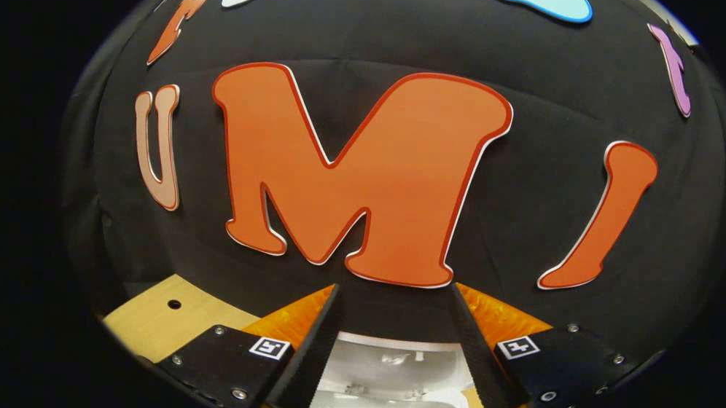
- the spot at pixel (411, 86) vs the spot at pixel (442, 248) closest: the spot at pixel (411, 86)
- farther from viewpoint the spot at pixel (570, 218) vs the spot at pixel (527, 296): the spot at pixel (527, 296)
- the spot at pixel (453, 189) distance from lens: 0.221 metres
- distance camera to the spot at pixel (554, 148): 0.182 metres
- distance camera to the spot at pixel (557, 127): 0.171 metres
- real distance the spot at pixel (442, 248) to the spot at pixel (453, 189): 0.085 metres
